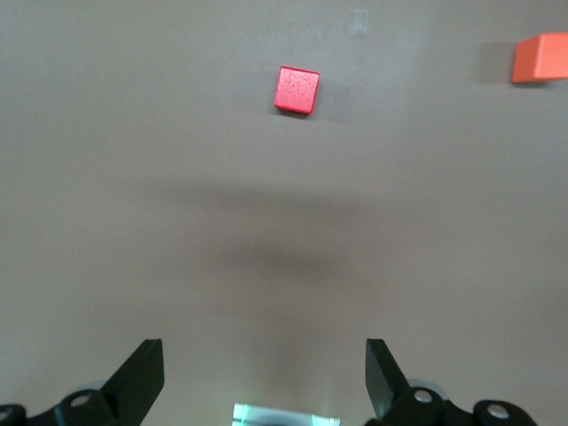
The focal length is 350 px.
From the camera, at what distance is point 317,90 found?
18.45 inches

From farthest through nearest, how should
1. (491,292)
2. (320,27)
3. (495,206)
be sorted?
(491,292)
(495,206)
(320,27)

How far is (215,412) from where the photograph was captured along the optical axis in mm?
623

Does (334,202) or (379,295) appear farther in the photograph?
(379,295)

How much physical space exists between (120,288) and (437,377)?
55.7 cm

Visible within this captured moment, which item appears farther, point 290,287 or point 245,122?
point 290,287

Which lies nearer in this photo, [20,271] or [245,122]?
[245,122]

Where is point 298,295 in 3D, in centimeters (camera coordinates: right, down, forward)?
(1.9, 12.7, 55.3)

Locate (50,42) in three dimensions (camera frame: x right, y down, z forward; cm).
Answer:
(-31.9, -23.5, 45.9)

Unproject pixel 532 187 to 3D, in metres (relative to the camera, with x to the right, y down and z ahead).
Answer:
(0.358, -0.043, 0.498)

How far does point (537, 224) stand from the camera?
51.2 cm

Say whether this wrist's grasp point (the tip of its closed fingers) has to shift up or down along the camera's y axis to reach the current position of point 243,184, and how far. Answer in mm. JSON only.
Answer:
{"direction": "up", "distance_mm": 110}

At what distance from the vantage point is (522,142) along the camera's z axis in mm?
481

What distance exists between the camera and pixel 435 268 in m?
0.535

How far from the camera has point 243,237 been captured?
528mm

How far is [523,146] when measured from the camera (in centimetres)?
48.3

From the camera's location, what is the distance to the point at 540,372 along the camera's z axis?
0.582 meters

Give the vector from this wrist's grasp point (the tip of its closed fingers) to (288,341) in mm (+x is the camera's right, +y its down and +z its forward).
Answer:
(14, 147, 413)

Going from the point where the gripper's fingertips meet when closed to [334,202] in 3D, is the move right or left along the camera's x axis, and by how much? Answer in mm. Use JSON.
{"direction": "right", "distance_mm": 80}

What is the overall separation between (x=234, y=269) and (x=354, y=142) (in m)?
0.265

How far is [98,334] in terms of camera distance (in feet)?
1.913

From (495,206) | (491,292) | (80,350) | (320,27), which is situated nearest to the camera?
(320,27)

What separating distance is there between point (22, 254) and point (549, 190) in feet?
2.673

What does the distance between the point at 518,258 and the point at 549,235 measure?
0.180 ft

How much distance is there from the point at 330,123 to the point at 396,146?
0.325 feet

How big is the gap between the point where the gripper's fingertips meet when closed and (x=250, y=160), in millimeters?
365

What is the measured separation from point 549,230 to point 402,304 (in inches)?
9.69
